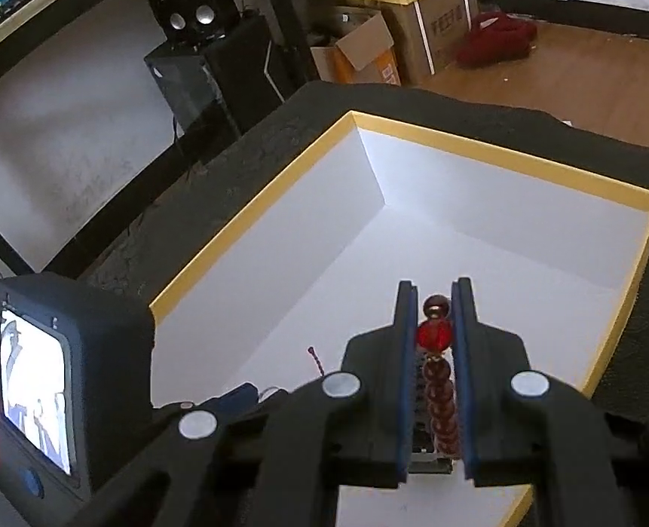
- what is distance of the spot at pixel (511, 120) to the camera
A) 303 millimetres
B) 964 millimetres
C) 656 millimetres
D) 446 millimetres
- D) 446 millimetres
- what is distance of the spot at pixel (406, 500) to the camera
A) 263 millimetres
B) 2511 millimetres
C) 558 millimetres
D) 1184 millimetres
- A) 263 millimetres
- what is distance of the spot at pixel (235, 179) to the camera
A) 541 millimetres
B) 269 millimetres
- A) 541 millimetres
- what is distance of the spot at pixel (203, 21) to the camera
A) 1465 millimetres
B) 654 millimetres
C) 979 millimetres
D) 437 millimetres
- C) 979 millimetres
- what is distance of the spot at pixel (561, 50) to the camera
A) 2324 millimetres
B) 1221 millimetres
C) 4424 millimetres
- B) 1221 millimetres
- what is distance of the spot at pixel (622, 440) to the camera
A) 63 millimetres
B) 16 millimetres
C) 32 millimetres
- A) 63 millimetres
